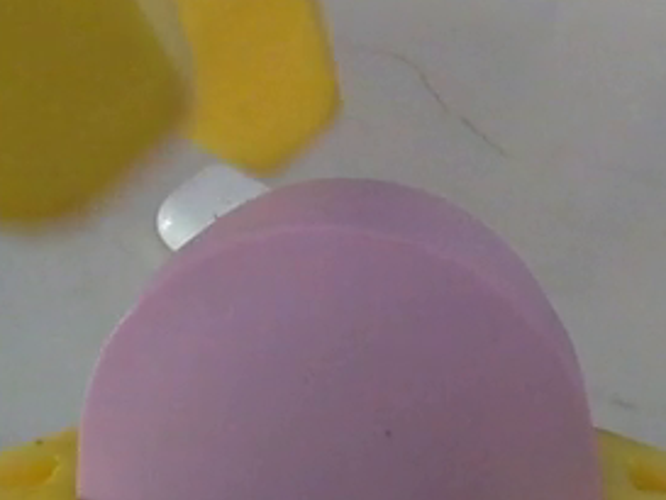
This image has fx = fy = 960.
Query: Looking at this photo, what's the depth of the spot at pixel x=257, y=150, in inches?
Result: 5.2 in.
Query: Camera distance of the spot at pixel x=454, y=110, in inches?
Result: 17.2 in.
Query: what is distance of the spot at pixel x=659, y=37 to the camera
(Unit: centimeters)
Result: 48.5 cm.
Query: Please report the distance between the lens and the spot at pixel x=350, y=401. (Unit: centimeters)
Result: 6.9 cm.
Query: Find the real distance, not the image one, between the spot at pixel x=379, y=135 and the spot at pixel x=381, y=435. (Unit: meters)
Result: 0.358 m.
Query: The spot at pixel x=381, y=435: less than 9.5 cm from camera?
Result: Yes.
